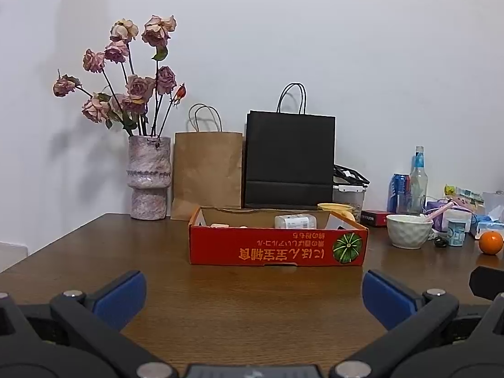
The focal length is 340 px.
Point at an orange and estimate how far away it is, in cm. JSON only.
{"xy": [490, 241], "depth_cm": 66.2}
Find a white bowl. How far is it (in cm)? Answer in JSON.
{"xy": [407, 231], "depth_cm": 72.7}
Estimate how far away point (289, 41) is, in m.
1.029
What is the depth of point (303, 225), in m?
0.754
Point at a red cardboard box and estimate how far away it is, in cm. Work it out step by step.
Position in the image: (339, 239)
Edges: (189, 235), (366, 239)
Span in pixels = sqrt((366 - 189)^2 + (239 - 235)^2) = 177 px
True span: about 32.2 cm
Depth = focal length * true span / span in pixels = 340 * 32.2 / 177 = 61.9 cm
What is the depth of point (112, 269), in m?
0.520
